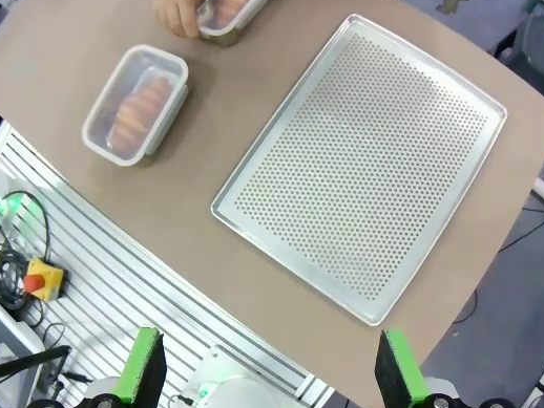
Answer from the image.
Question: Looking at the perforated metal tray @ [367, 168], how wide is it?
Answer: About 12.3 in

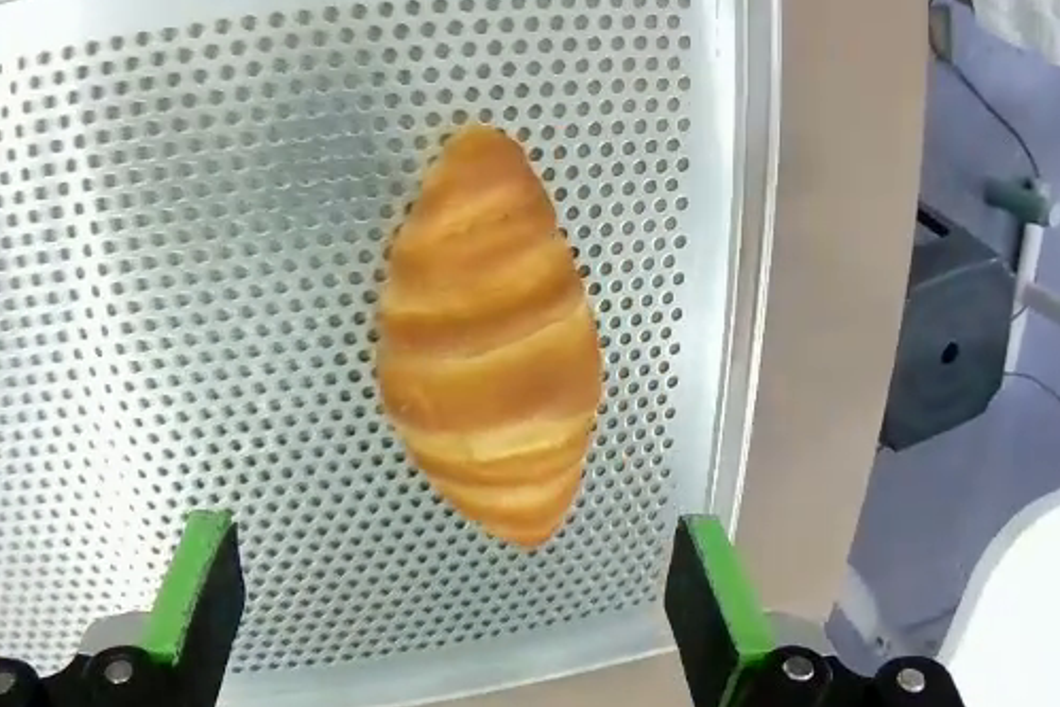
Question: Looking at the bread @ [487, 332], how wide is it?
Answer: About 2.6 in

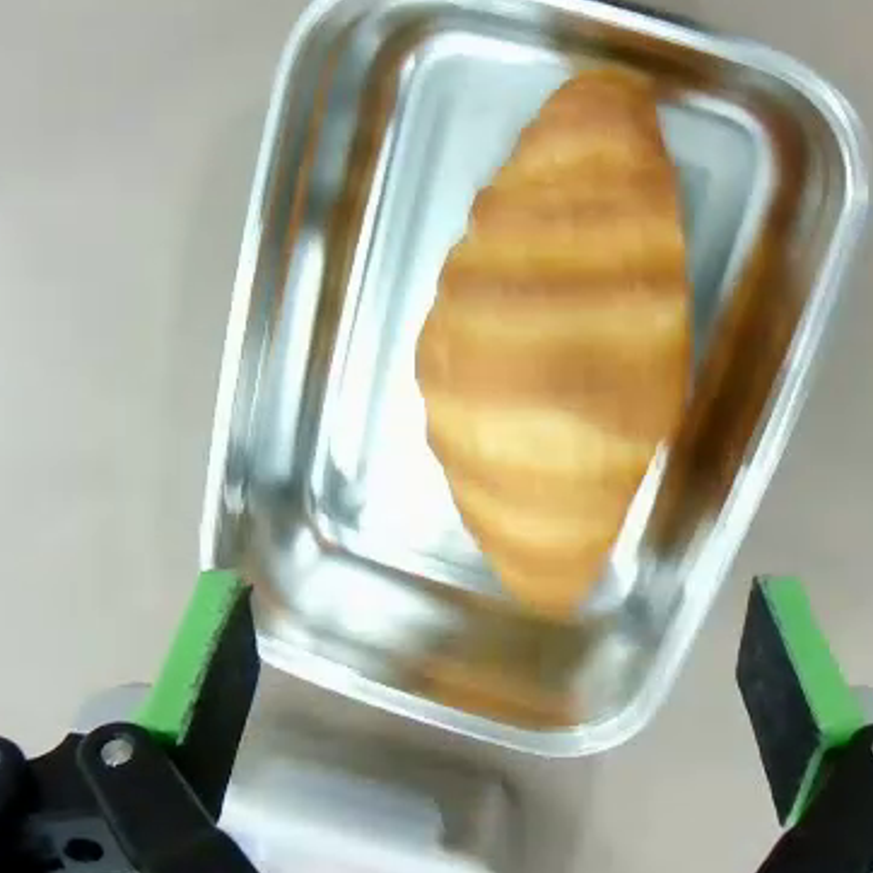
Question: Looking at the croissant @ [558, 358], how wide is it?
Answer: About 2.6 in

